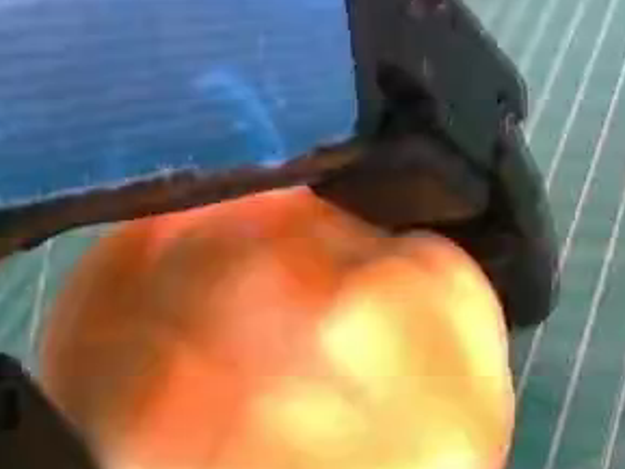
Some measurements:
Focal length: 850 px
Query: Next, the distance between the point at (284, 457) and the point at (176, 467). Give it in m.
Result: 0.015 m
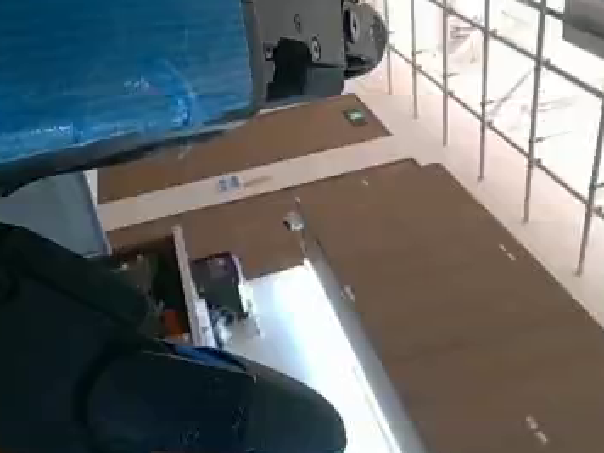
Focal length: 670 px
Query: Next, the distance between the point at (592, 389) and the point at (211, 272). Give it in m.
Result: 1.919 m
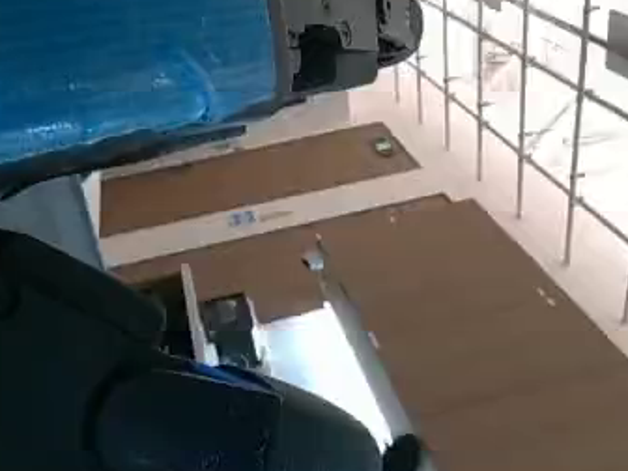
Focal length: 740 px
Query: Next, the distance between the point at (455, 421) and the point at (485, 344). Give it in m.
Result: 0.508 m
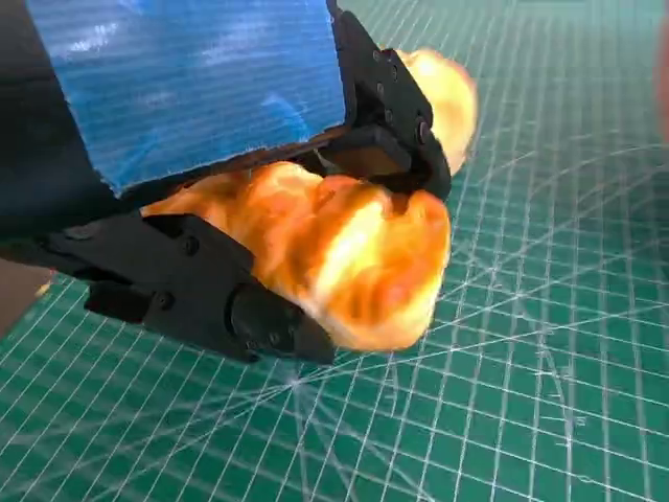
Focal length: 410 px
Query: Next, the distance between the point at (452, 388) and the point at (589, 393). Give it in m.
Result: 0.042 m
